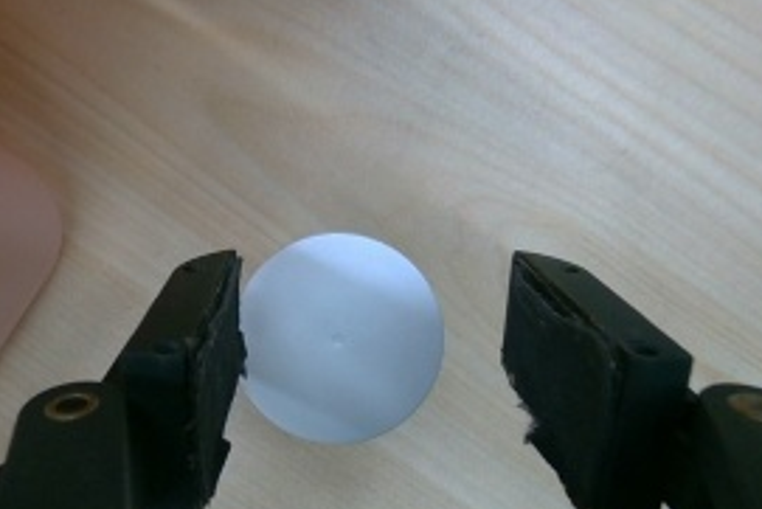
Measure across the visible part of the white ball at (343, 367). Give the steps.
True span ≈ 3.9 cm
Edge pixels: (343, 234), (343, 442)
Span in the image = 442 − 234 = 208 px
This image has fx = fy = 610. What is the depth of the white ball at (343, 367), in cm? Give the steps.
Distance from the camera = focal length × true span ÷ span in the image = 610 × 3.9 ÷ 208 = 11.4 cm
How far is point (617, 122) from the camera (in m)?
0.168
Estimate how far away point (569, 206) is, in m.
0.169
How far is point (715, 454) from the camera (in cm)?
6.0
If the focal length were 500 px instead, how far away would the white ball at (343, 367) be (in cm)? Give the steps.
Distance from the camera = focal length × true span ÷ span in the image = 500 × 3.9 ÷ 208 = 9.4 cm
